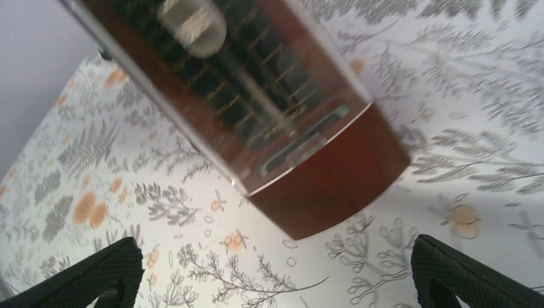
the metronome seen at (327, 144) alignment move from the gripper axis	right 2 cm, up 2 cm
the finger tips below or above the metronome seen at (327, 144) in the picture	below
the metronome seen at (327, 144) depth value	13 cm
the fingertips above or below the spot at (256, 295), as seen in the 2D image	above
